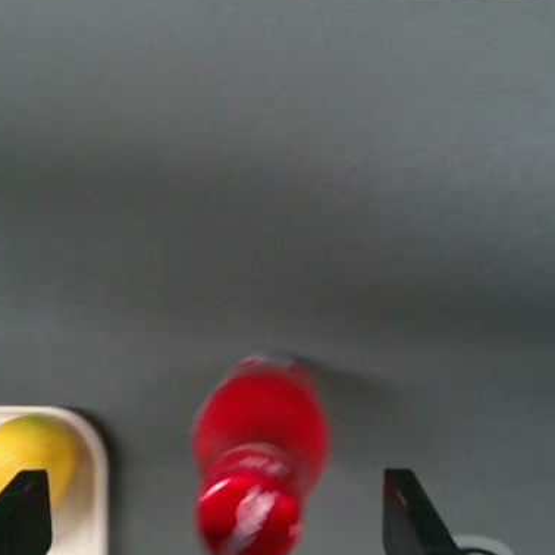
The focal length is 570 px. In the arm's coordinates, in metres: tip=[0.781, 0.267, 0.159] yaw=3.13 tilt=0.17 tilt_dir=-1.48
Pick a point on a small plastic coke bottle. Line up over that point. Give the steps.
Small plastic coke bottle: at (260, 427)
Spot straight below the gripper: (210, 480)
Gap right in the image ~ 0.013 m
Gap up in the image ~ 0.007 m
Image right, in the arm's axes = (cos(yaw), sin(yaw)) = (cos(3.13), sin(3.13)) = (-1.000, 0.012)
Image up, in the arm's axes = (-sin(yaw), cos(yaw)) = (-0.012, -1.000)
Move = gap right * image right + gap up * image up = 0.013 * (-1.000, 0.012) + 0.007 * (-0.012, -1.000) = (-0.013, -0.007) m
Goal = tip + move = (0.781, 0.267) + (-0.013, -0.007) = (0.768, 0.260) m
Distance to move = sqrt((-0.013)**2 + (-0.007)**2) = 0.015 m
Lined up to begin with (within 0.02 m)? 0.015 < 0.02, so yes
